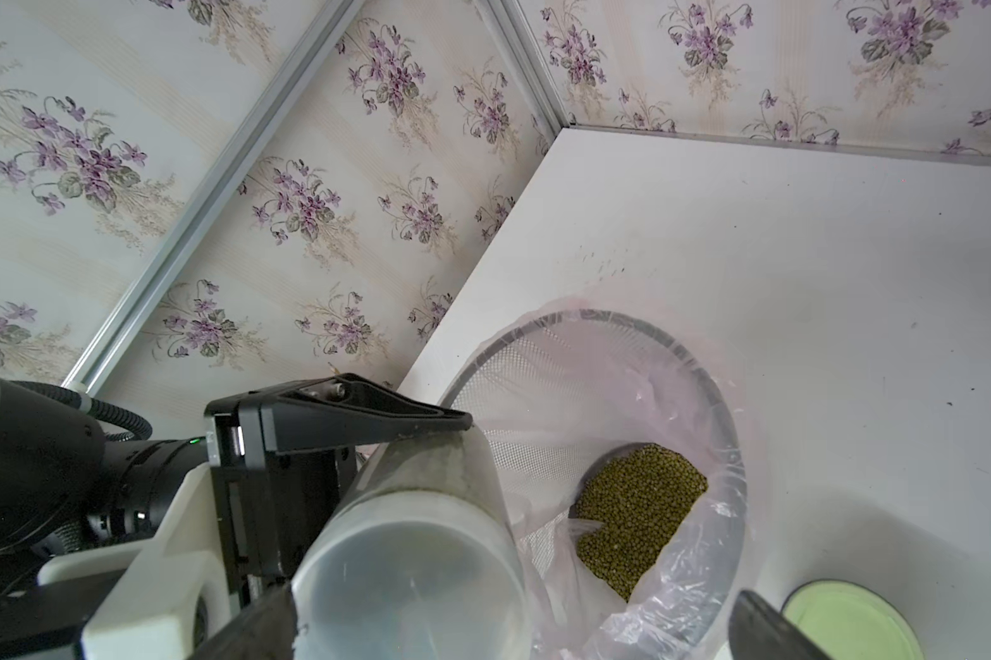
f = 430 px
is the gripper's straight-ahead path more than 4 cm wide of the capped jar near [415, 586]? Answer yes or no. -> No
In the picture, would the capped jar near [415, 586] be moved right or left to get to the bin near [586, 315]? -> Right
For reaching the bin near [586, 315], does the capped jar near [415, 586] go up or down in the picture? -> Up
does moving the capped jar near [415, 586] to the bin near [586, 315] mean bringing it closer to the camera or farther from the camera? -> Farther
